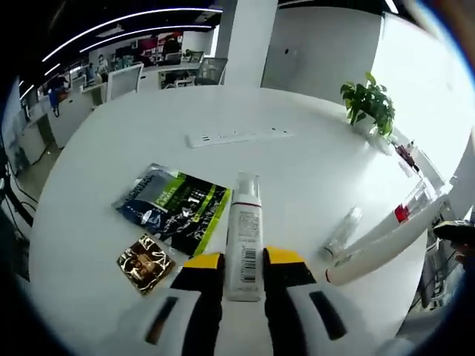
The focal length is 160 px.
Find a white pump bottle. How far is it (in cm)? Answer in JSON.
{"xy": [244, 245], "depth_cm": 10.6}
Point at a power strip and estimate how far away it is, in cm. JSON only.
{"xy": [237, 136], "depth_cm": 36.7}
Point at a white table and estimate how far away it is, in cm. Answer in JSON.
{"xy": [312, 170], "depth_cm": 31.7}
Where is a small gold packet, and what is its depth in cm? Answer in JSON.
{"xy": [145, 263], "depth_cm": 14.2}
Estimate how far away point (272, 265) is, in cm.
8.1
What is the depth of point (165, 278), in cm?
13.7
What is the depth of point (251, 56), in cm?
207.9
